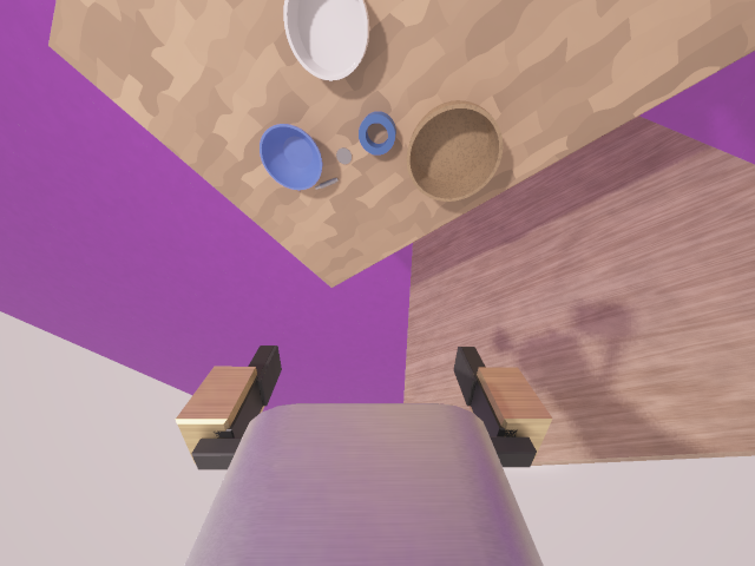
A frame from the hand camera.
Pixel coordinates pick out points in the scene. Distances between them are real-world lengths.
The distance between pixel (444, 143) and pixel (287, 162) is 25 cm.
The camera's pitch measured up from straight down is 44°.
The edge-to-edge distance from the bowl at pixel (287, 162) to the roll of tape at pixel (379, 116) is 6 cm.
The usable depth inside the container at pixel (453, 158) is 5 cm.
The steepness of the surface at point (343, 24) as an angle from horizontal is 0°.
